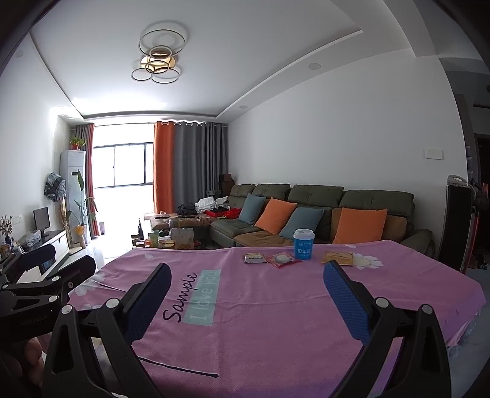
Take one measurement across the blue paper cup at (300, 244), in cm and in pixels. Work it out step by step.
Physical span ≈ 5.4 cm
Edges: (293, 244), (313, 244)
Span in pixels = 313 − 293 = 20 px
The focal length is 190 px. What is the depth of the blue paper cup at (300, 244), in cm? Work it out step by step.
Depth = focal length × physical span ÷ span in pixels = 190 × 5.4 ÷ 20 = 51.3 cm
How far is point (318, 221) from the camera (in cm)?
162.9
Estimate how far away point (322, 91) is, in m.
1.876
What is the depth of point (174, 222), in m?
1.946
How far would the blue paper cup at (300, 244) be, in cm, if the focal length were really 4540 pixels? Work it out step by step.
Depth = focal length × physical span ÷ span in pixels = 4540 × 5.4 ÷ 20 = 1225.8 cm
